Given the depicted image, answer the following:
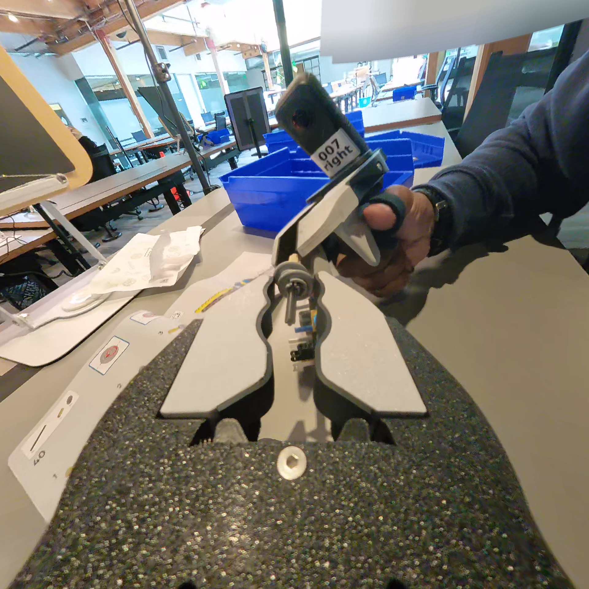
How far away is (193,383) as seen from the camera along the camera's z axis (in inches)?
2.76

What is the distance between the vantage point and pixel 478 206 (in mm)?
284

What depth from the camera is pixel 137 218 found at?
3.787m

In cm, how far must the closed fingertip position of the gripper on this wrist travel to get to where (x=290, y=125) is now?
16.0

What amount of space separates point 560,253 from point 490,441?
35.8 cm

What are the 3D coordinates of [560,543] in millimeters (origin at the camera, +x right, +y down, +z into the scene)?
(134, 126, 125)

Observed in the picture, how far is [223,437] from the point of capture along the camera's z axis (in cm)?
5.7

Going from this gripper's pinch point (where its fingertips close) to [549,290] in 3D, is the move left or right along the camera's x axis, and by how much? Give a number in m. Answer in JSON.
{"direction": "right", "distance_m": 0.257}

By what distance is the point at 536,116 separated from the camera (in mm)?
281

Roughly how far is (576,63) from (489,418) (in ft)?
1.213

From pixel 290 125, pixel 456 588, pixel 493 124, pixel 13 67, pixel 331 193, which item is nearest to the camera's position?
pixel 456 588

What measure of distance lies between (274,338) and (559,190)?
37.3 cm

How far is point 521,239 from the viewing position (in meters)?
0.320

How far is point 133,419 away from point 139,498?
0.021 metres

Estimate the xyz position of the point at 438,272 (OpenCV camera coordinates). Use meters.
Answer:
(0.175, -0.027, 0.300)

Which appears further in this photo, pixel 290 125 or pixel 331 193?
pixel 290 125

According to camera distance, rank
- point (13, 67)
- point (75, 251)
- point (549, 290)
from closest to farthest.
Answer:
point (549, 290) → point (13, 67) → point (75, 251)

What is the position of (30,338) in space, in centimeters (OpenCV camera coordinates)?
(-36.3, 6.0, 34.0)

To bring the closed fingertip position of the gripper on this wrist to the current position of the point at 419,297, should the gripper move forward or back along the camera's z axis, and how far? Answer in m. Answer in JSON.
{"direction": "forward", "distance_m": 0.129}

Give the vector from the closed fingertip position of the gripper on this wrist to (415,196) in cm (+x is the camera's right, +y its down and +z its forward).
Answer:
(11.6, -8.4, 9.2)

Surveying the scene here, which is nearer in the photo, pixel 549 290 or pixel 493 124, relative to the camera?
pixel 549 290

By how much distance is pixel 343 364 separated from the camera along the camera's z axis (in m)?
0.076

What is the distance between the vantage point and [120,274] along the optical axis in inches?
15.92

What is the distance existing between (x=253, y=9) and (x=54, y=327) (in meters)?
7.052

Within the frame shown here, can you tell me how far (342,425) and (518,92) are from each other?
137.7cm

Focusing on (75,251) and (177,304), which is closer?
(177,304)

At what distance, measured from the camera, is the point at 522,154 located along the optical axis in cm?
28.7
